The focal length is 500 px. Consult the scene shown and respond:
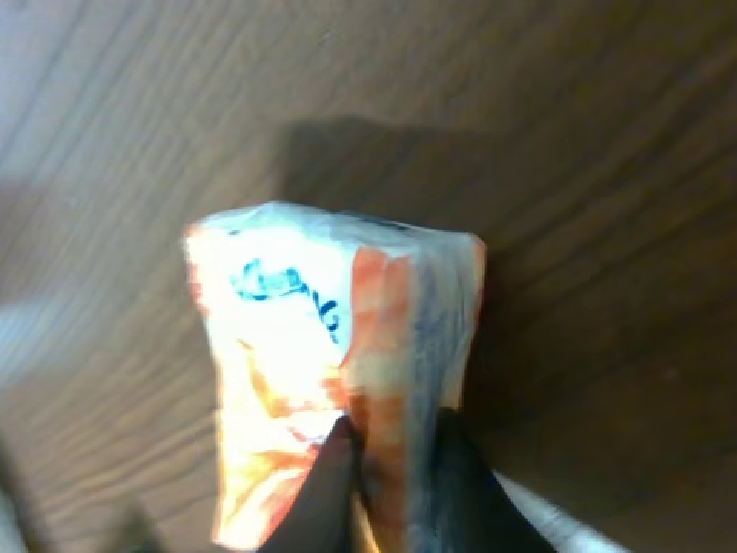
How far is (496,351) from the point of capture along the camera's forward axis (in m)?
0.088

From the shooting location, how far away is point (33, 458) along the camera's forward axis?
239 millimetres

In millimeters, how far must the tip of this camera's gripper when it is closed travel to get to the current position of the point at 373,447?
19

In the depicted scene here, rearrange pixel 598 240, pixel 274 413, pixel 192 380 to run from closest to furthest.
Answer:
pixel 598 240 → pixel 274 413 → pixel 192 380

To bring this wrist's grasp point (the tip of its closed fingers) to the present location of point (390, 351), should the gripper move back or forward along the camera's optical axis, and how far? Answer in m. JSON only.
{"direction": "back", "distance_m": 0.019}

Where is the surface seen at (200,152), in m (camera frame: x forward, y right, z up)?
(0.128, -0.043, 0.031)

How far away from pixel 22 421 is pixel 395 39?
251mm

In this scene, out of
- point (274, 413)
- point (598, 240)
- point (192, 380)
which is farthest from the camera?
point (192, 380)

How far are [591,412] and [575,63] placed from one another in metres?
0.054

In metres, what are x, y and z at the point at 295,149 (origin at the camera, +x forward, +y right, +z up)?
(0.108, -0.016, 0.027)

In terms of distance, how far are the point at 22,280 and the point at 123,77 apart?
116mm

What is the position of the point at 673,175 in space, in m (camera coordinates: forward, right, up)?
(0.067, 0.042, 0.014)

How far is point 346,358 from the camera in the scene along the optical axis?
0.080 m

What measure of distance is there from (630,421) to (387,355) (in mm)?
39

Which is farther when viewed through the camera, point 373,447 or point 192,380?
point 192,380

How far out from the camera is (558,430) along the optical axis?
8.3 cm

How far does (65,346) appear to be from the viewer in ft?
0.642

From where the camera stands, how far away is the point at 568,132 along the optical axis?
0.074 meters

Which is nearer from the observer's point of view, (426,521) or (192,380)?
(426,521)

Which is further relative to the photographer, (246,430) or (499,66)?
(246,430)

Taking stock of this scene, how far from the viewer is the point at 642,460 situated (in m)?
0.076

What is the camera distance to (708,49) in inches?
2.46

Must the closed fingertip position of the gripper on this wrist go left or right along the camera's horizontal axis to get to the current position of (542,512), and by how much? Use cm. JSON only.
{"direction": "right", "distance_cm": 2.8}

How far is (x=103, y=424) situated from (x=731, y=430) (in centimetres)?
19.5

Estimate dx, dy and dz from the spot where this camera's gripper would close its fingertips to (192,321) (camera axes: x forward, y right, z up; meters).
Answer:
(0.047, -0.052, 0.022)

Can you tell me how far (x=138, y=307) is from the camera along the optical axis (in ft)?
0.519

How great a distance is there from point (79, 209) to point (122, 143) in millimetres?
38
